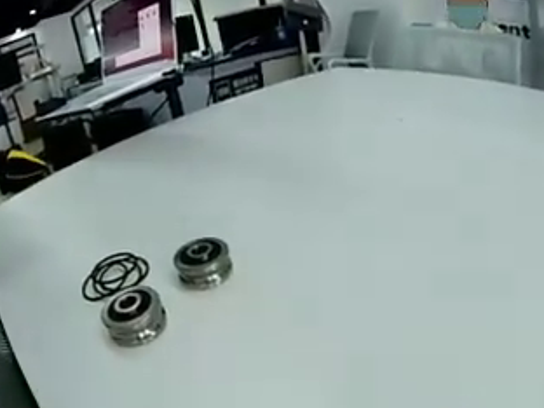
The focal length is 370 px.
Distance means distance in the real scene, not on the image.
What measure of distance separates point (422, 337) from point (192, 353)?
0.451 feet

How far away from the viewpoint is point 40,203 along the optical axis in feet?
1.548

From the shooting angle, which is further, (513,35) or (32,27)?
(32,27)

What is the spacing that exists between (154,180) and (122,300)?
264 mm

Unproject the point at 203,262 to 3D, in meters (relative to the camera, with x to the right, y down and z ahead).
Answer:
(-0.049, 0.041, 0.256)

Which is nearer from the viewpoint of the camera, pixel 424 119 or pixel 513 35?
pixel 424 119

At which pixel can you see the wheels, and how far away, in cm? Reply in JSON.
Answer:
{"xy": [135, 314], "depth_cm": 21.0}

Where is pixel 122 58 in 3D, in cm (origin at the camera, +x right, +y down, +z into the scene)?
(-37.5, -38.8, 85.0)

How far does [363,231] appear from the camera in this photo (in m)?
0.298

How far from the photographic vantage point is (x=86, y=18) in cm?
420.5

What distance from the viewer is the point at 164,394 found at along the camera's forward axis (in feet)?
0.580

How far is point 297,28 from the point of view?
228.8 cm

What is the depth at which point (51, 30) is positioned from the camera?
4.034m

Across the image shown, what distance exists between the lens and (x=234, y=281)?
0.851ft

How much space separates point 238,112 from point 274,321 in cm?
59.0

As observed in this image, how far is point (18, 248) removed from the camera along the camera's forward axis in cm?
35.5

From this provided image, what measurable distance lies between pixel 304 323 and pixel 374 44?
212.9cm

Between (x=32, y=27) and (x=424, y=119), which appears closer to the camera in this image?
(x=424, y=119)
